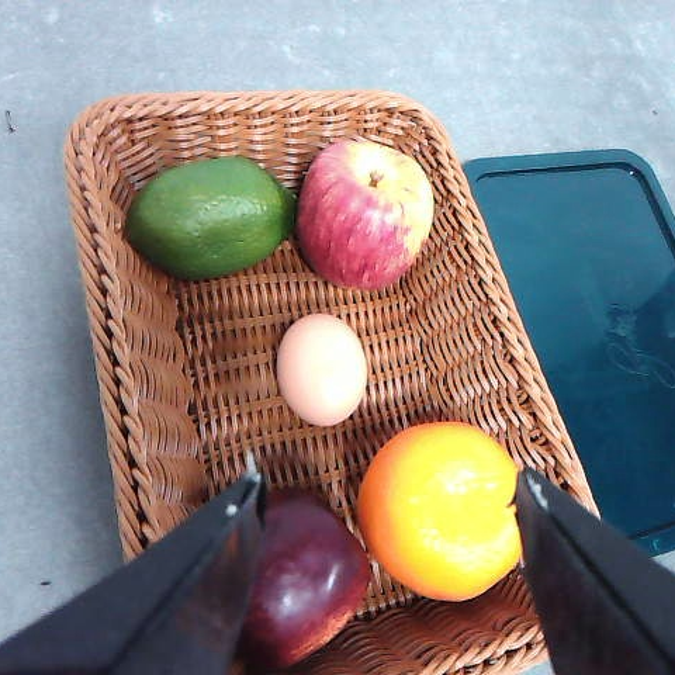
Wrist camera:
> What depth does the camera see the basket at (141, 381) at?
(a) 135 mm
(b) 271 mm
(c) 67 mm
b
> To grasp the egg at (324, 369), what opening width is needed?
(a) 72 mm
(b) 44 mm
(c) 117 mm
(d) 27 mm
b
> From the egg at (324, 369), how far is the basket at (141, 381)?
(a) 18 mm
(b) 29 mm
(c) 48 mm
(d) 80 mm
d
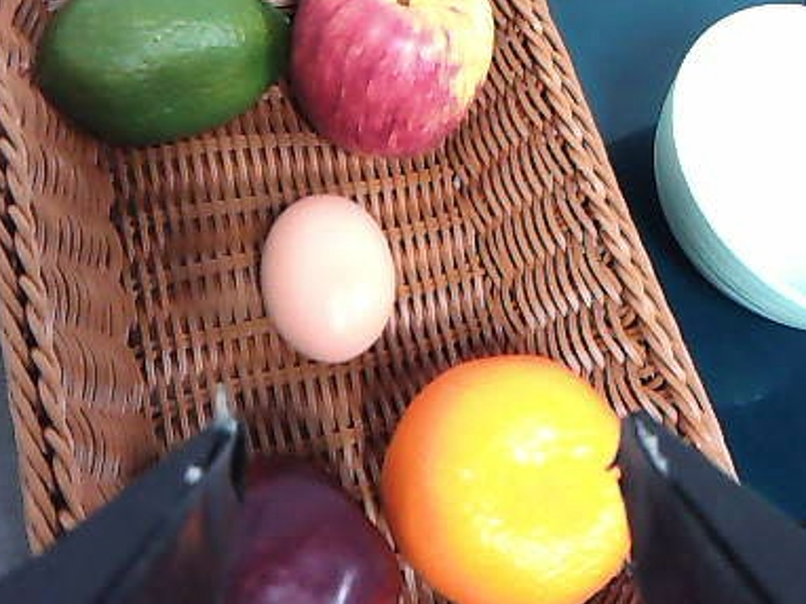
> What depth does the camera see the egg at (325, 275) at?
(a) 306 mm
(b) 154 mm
a
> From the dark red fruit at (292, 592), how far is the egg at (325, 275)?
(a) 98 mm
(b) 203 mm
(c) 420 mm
a
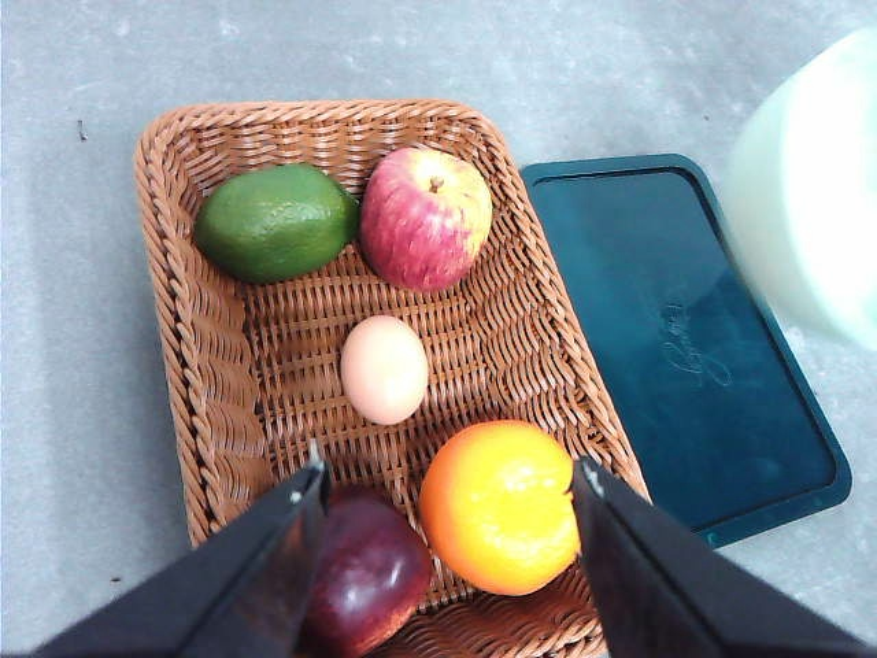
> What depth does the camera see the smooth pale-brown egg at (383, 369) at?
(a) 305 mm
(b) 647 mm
a
